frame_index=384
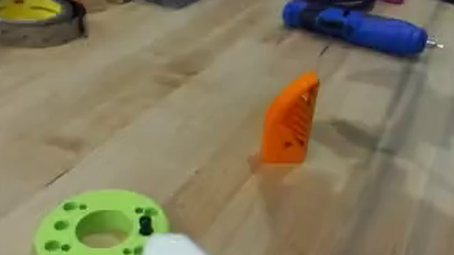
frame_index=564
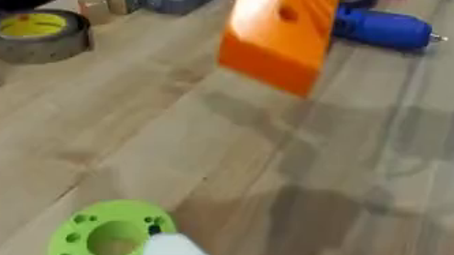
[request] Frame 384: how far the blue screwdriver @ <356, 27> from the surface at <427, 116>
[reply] 0.184 m
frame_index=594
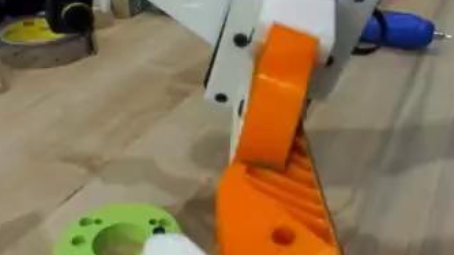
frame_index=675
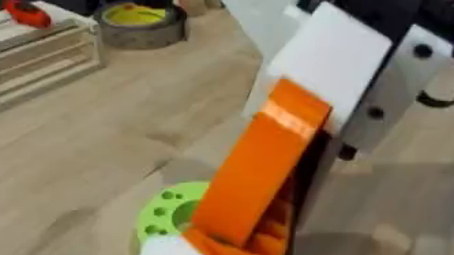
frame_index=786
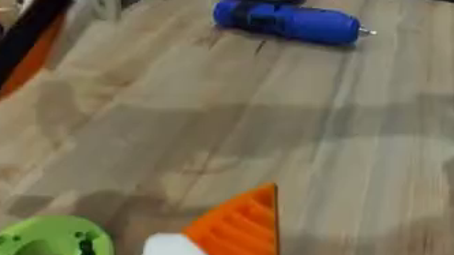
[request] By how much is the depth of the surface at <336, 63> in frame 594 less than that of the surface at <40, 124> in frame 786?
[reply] 0.246 m
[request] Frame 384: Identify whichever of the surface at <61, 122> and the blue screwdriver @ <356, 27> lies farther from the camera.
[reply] The blue screwdriver @ <356, 27>
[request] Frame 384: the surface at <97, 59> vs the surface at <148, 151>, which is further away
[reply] The surface at <97, 59>
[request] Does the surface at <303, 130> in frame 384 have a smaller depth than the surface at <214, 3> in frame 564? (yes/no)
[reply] Yes
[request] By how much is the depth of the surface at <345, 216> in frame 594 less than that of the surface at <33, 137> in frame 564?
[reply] 0.095 m
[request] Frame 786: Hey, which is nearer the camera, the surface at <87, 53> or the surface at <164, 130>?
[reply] The surface at <164, 130>
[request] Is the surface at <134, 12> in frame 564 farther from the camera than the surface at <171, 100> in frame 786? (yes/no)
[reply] Yes
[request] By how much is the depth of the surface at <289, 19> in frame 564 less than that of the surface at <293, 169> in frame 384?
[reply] 0.255 m
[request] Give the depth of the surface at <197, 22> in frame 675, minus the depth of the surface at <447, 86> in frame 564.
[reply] 0.140 m
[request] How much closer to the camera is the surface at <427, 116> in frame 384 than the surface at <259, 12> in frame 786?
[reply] 0.148 m
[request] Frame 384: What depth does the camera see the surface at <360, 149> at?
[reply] 0.488 m
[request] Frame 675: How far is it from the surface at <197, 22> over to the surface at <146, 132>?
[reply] 0.284 m
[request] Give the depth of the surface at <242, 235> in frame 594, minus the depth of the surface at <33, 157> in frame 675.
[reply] -0.312 m
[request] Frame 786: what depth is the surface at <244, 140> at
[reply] 0.493 m
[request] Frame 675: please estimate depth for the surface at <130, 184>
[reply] 0.435 m
